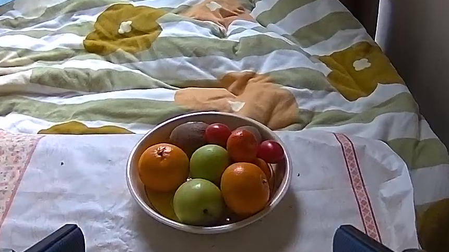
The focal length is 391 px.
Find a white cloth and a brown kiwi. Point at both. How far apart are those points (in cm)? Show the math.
White cloth: at (96, 233), depth ≈ 43.8 cm
Brown kiwi: at (190, 134), depth ≈ 49.9 cm
Offset across the image ≈ 16.0 cm
Depth offset = 49.9 − 43.8 = 6.1 cm
Straight-line distance = √(offset across the image² + depth offset²) = √(16.0² + 6.1²) = 17.1 cm
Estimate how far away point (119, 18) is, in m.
1.164
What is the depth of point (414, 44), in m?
1.179
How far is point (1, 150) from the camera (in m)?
0.550
